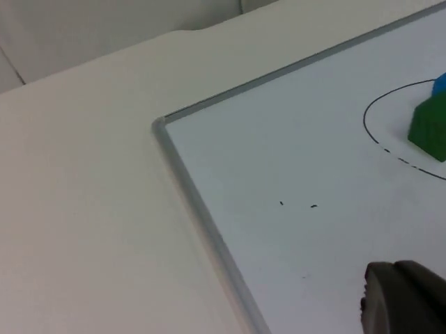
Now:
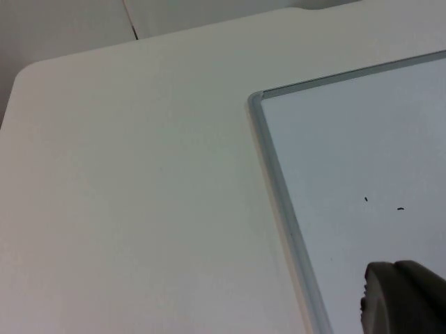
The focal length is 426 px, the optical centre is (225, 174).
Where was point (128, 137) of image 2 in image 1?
[32, 188]
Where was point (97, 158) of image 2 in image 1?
[2, 218]
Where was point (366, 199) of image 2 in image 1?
[281, 201]
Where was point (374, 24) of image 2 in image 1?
[257, 35]
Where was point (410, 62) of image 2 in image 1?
[295, 65]
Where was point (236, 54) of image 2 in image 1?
[132, 83]
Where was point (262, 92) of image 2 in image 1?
[164, 117]
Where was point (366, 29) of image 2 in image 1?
[251, 41]
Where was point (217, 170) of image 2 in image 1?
[133, 204]
